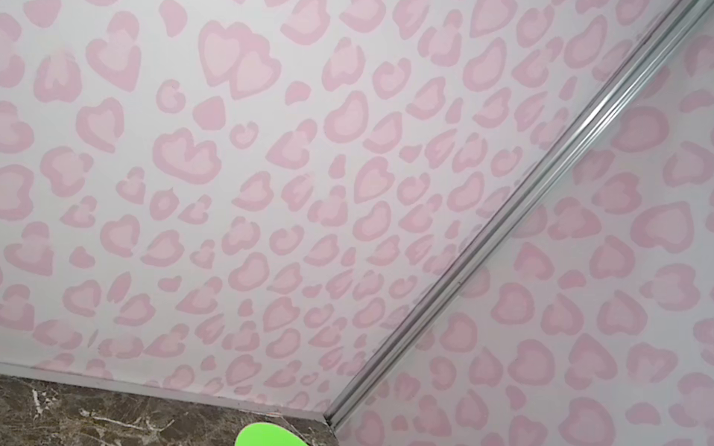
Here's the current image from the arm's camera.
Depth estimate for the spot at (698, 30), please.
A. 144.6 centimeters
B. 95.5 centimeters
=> B
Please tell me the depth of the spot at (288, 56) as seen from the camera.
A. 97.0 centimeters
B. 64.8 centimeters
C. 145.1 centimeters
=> B
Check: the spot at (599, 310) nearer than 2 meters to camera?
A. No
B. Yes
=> B
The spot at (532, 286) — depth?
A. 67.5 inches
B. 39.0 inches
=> B
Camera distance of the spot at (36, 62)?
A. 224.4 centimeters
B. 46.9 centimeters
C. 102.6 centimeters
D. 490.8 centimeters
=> B
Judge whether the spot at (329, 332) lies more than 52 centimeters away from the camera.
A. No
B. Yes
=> B
